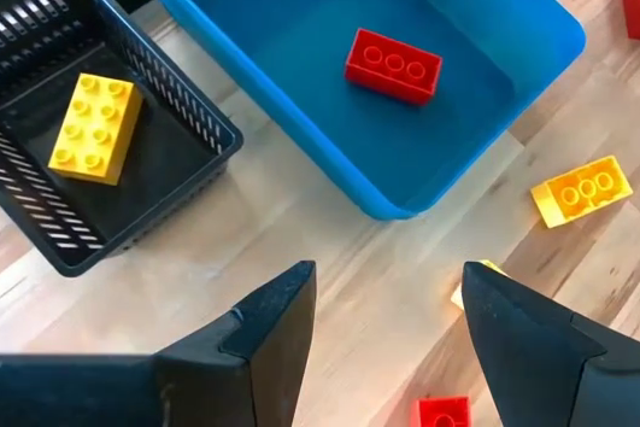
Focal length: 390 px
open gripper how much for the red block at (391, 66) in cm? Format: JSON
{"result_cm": 3.7}
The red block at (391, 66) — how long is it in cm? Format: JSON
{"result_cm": 6.7}
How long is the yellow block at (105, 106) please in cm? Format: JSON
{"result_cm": 6.5}
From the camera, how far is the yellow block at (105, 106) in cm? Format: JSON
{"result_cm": 23.9}
